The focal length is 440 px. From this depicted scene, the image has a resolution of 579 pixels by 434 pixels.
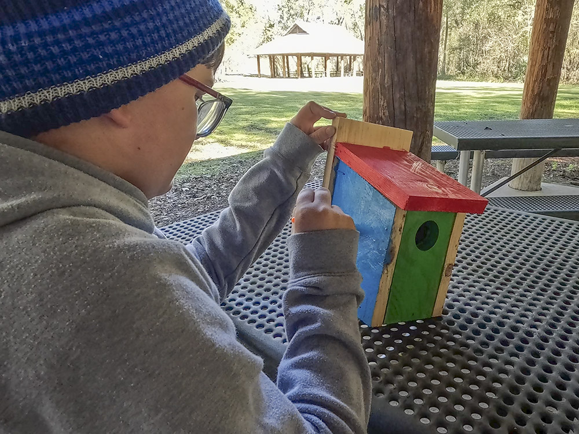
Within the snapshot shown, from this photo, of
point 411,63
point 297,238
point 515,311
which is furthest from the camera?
point 411,63

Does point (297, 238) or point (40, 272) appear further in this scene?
point (297, 238)

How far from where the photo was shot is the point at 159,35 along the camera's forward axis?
1.54 feet

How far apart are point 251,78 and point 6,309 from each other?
3762mm

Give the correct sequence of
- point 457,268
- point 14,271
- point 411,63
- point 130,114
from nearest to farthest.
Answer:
1. point 14,271
2. point 130,114
3. point 457,268
4. point 411,63

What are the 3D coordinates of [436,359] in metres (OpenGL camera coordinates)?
(0.24, -0.23, -0.71)

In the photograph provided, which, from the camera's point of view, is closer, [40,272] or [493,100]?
[40,272]

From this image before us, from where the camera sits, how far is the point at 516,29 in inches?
262

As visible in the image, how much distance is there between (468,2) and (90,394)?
305 inches

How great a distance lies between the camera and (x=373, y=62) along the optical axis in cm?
148

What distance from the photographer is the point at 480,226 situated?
1.25m

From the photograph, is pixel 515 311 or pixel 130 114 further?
pixel 515 311

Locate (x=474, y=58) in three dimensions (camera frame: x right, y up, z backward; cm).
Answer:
(289, 248, -685)

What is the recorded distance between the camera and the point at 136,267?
377 mm

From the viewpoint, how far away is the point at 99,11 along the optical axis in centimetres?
42

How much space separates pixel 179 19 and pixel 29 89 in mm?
176

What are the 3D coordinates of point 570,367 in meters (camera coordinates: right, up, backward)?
(0.44, -0.23, -0.68)

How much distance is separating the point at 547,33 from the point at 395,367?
11.1ft

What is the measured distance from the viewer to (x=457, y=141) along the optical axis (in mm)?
2229

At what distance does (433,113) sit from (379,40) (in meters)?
0.32

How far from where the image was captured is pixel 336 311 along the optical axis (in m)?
0.58

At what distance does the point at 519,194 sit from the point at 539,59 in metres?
1.02

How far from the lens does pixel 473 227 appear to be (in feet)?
4.09
